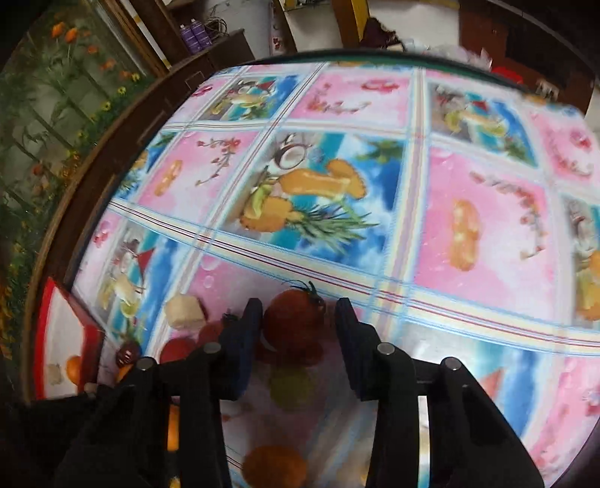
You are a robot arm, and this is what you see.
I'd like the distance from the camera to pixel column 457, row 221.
Roughly 12.5 centimeters
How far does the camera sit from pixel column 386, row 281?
Roughly 12.4 centimeters
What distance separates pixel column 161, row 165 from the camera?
Roughly 24.2 centimeters
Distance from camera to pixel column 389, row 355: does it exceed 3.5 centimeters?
Yep
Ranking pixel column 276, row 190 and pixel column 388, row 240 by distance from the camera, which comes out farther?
Pixel column 276, row 190
